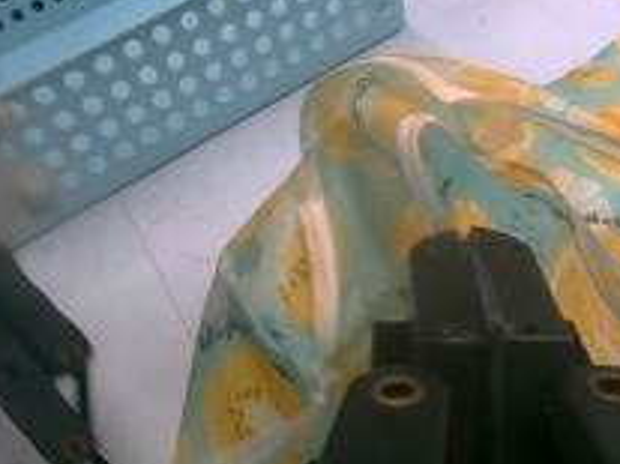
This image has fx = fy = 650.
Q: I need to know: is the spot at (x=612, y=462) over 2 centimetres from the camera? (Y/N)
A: Y
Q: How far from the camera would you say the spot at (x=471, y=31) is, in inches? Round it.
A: 15 inches, roughly.
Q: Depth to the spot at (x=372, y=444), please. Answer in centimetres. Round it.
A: It's 6 centimetres away.
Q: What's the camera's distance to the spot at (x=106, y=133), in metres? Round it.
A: Somewhere near 0.34 metres.
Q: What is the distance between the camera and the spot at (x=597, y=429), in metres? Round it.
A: I'd say 0.06 metres.
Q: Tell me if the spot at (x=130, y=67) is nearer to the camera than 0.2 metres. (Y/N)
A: N
